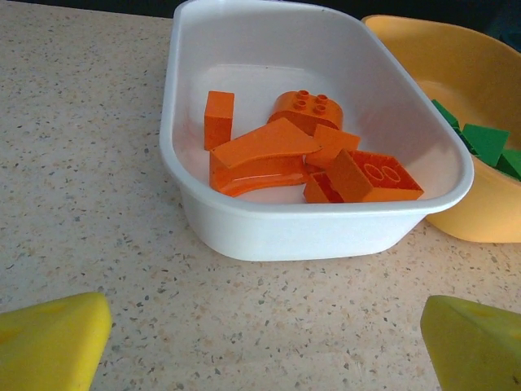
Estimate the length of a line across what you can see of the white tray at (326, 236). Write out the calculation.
Real size: about 16.1 cm
Opposite edges: (159, 130), (453, 130)
Size in the image = 453 - 159 = 294 px
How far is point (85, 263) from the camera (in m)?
0.169
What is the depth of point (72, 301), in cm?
8.3
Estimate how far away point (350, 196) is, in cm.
17.1
